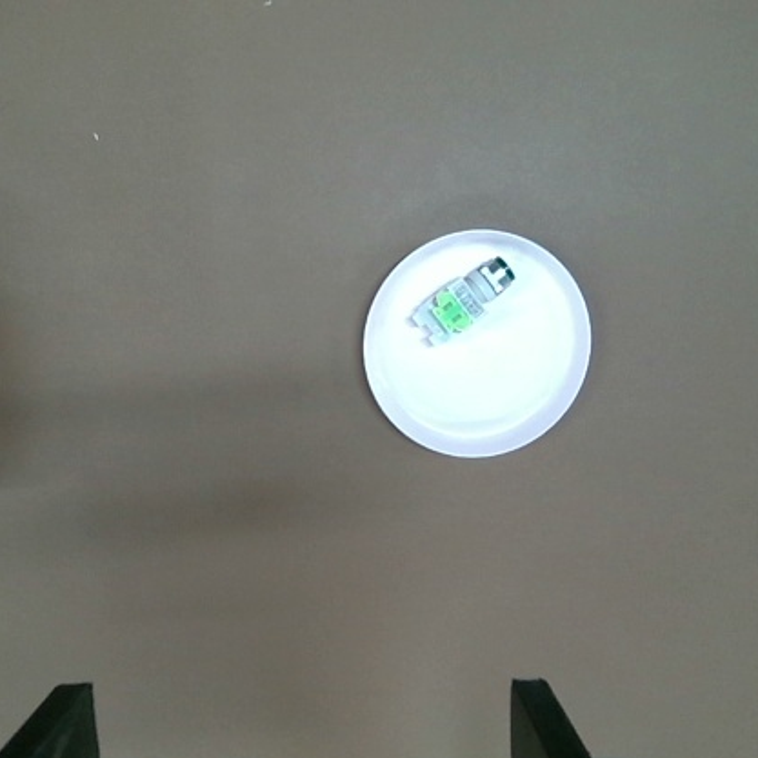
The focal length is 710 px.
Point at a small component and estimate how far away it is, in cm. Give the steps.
Location: (448, 313)
Edges: (425, 330), (508, 268)
Size in the image = √((508 - 425)² + (330 - 268)²) = 104 px
True size ≈ 8.0 cm
Distance = focal length · true size / size in the image = 710 · 8.0 / 104 = 54.6 cm
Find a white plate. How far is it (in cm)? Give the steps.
Location: (480, 395)
Edges: (395, 424), (557, 262)
Size in the image = √((557 - 395)² + (424 - 262)²) = 229 px
True size ≈ 18.3 cm
Distance = focal length · true size / size in the image = 710 · 18.3 / 229 = 56.7 cm
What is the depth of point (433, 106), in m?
0.543
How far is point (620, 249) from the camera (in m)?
0.567
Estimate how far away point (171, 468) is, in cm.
61.4
